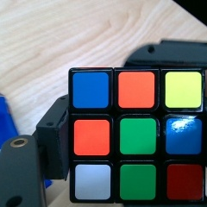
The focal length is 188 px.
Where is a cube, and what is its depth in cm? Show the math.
Position in the image: (137, 134)
Edge pixels: (69, 136), (203, 136)
Size in pixels = 203 − 69 = 134 px
Real size ≈ 5.8 cm
Distance from the camera = focal length × real size / size in pixels = 188 × 5.8 / 134 = 8.1 cm
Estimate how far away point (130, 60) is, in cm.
11.6
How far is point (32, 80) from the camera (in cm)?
20.3
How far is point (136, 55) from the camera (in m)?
0.12
